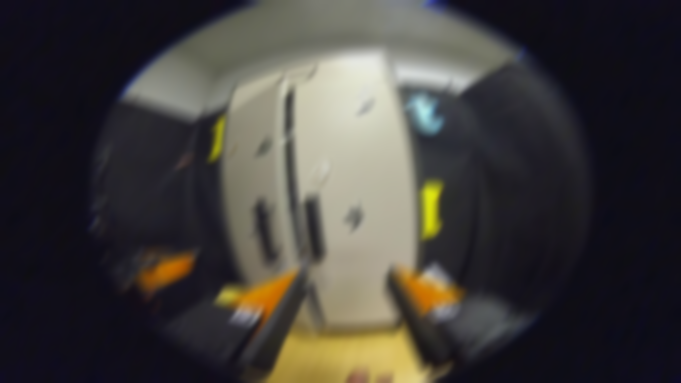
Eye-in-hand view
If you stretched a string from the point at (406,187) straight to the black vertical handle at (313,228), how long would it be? 22.5 cm
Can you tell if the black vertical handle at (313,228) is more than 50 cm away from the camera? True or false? false
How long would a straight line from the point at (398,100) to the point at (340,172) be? 25.3 cm
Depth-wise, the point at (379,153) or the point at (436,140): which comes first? the point at (379,153)
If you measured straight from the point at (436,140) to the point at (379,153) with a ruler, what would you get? 73.8 cm
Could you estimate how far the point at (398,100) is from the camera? 34.3 cm
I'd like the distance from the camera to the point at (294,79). 36.5 cm
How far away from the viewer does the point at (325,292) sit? 37.3 cm
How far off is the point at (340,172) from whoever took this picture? 35.4 cm
